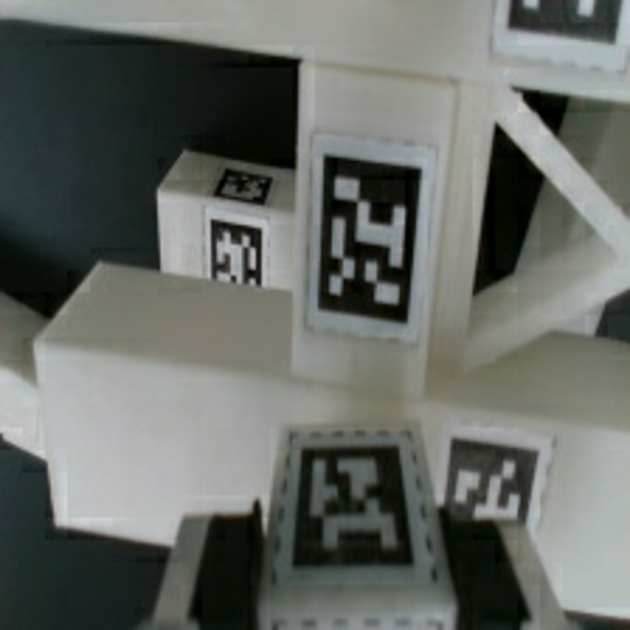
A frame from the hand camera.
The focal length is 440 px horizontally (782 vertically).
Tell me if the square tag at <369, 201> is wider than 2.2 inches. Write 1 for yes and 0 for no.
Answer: 0
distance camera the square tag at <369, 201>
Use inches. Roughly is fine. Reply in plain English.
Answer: The camera sees the square tag at <369, 201> at a depth of 3 inches.
